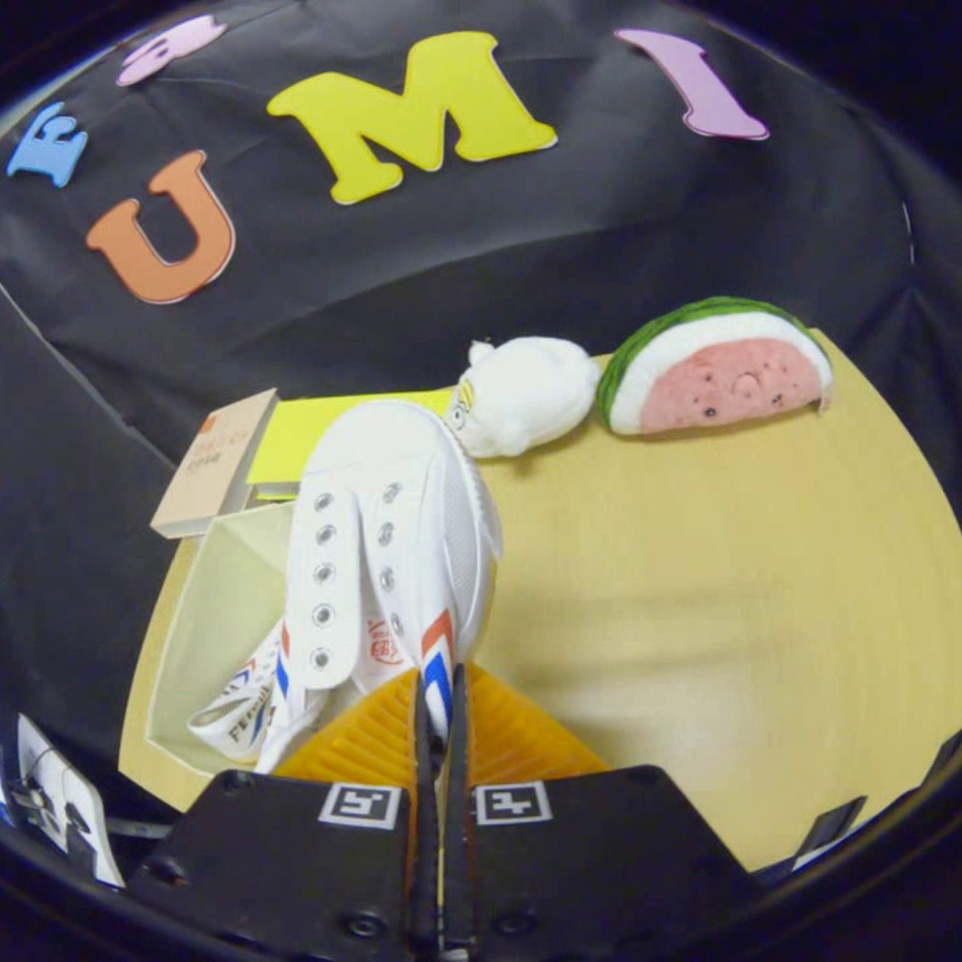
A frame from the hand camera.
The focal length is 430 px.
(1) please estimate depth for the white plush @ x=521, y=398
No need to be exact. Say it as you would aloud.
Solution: Forty-five centimetres
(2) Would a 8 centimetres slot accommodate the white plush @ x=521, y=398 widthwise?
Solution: Nope
